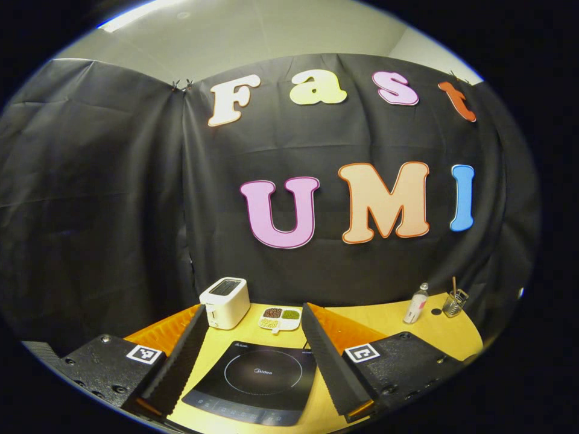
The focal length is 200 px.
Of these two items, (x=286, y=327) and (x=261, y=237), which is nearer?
(x=286, y=327)

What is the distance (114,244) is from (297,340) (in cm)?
71.1

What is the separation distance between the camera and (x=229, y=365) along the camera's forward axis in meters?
0.326

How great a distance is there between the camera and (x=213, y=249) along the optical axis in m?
0.816

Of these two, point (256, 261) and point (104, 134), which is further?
point (256, 261)

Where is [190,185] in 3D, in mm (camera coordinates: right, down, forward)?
(-444, -164, 777)

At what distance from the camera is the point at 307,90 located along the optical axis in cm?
67.0

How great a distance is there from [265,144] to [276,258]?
53.8 cm

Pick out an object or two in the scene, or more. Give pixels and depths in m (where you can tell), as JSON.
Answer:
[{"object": "bottle", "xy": [415, 303]}, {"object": "dish", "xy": [280, 317], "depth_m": 0.624}, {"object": "cooktop", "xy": [254, 380]}, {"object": "toaster", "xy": [225, 294], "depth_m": 0.581}, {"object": "glass", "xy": [454, 302]}]

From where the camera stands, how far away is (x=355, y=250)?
28.24 inches

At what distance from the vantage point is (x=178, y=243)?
0.738 m

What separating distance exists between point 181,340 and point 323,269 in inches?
28.35

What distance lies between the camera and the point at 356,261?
0.720 meters

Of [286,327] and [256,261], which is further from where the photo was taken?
[256,261]

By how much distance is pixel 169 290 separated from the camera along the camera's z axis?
64.9 centimetres

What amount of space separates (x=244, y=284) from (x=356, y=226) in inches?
19.33

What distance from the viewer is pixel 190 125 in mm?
779

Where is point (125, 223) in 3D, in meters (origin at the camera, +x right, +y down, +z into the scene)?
(-0.557, 0.025, 0.482)
